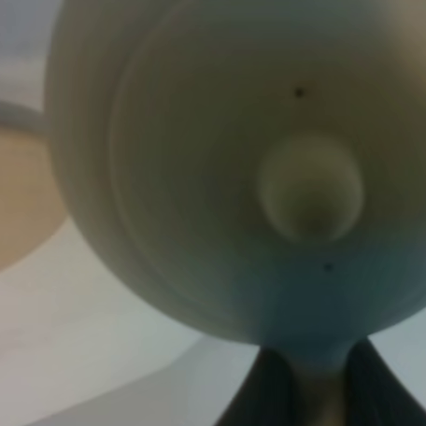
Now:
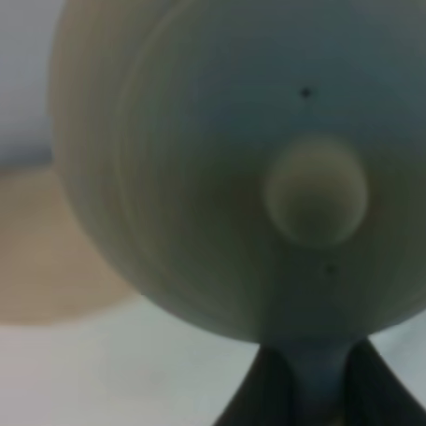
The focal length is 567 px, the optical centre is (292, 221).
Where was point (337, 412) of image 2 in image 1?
moved
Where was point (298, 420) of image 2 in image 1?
on the gripper
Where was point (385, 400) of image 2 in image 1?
on the gripper
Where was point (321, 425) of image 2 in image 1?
moved
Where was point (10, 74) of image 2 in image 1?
out of view
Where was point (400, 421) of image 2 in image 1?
on the gripper
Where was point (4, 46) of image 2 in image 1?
out of view
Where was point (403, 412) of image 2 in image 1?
on the gripper
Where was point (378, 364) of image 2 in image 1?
on the gripper
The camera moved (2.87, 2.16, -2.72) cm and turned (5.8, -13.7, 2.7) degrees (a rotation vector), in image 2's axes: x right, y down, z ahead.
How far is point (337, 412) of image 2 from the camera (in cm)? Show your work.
Match in image 1: it moved, so can't triangulate
Depth ≈ 11.0 cm
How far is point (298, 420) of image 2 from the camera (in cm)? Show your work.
Match in image 1: it moves with the camera, so can't triangulate
Depth ≈ 10.8 cm
